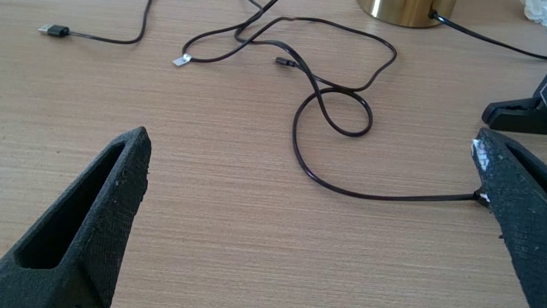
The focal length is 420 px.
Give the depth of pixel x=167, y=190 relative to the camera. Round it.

Roughly 0.33 meters.

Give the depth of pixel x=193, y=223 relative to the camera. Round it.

Roughly 0.32 meters.

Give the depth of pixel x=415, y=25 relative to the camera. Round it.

Roughly 0.50 meters.

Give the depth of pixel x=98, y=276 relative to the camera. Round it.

Roughly 0.08 meters.

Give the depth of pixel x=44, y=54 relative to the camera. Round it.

Roughly 0.44 meters.

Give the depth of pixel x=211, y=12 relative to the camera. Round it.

Roughly 0.50 meters.

